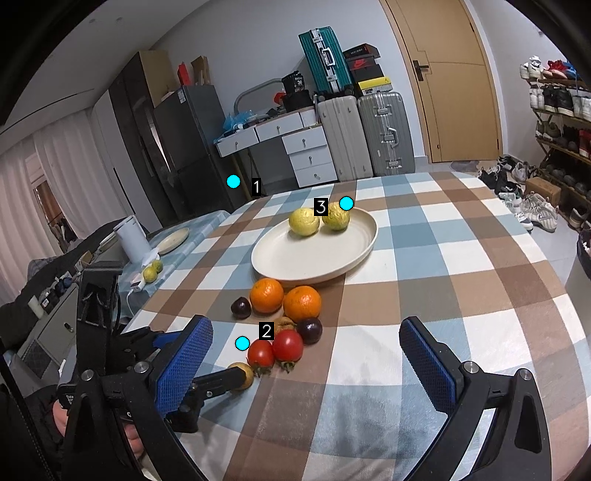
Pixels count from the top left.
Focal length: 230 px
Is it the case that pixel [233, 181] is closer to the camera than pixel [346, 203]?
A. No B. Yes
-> A. No
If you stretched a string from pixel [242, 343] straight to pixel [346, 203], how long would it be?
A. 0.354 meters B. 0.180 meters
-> A. 0.354 meters
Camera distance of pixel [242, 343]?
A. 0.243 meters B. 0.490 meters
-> A. 0.243 meters
